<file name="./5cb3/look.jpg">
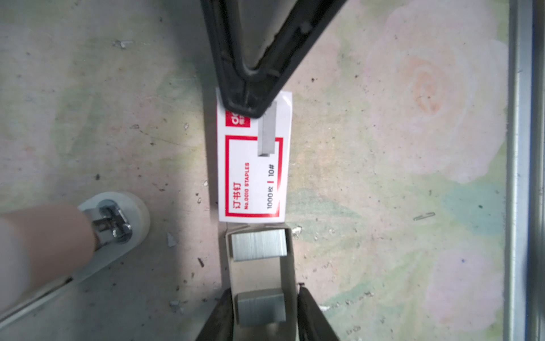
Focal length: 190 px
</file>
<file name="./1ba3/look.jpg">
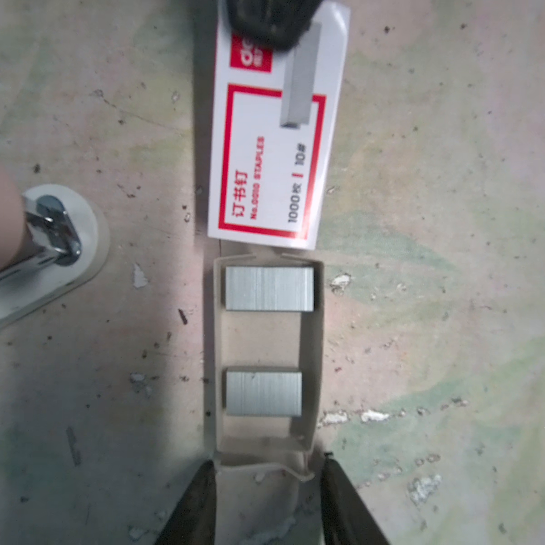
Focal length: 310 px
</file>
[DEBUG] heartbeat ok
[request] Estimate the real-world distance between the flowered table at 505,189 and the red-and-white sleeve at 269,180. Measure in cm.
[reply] Around 7.5 cm.
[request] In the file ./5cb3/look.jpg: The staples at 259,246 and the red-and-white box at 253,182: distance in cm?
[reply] My estimate is 2.6 cm.
